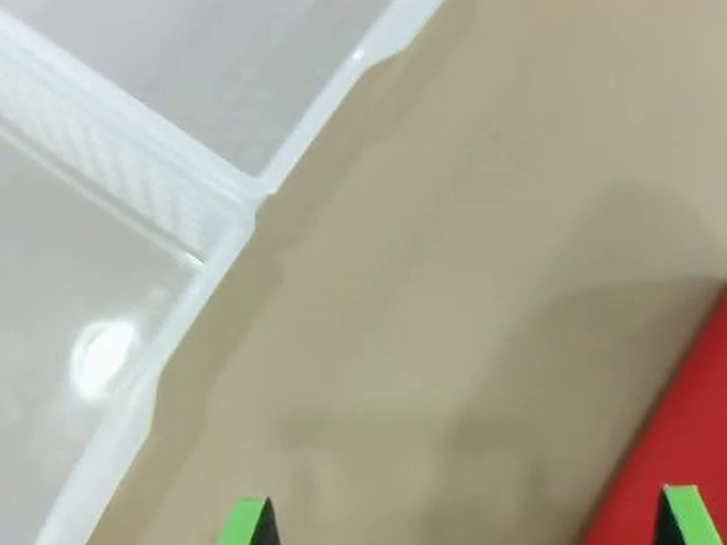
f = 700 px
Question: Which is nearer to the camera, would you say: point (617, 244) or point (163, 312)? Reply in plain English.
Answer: Of the two, point (617, 244) and point (163, 312), the one nearest the camera is point (163, 312).

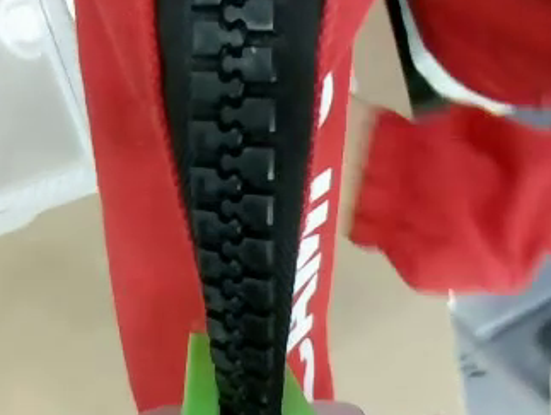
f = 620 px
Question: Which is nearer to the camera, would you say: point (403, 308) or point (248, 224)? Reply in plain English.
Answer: Of the two, point (403, 308) and point (248, 224), the one nearest the camera is point (248, 224).

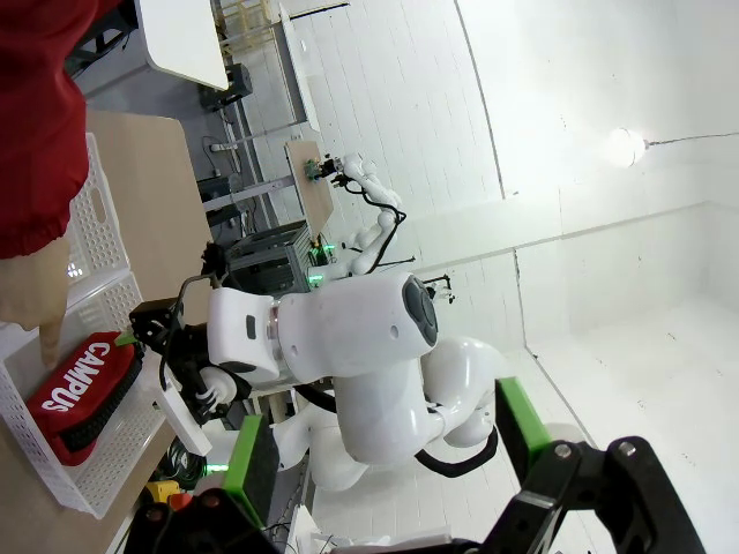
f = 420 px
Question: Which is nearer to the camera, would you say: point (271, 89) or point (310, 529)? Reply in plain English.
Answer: Of the two, point (271, 89) and point (310, 529), the one nearest the camera is point (310, 529).

